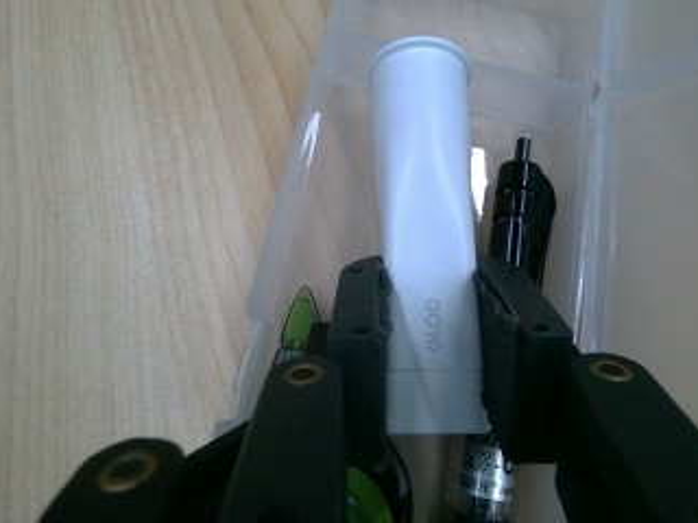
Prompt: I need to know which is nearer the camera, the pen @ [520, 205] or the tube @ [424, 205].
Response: the tube

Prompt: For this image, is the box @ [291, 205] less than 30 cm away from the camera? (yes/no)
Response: yes

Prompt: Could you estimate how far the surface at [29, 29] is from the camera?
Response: ~14.0 cm

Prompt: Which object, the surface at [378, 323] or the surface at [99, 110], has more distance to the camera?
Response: the surface at [99, 110]

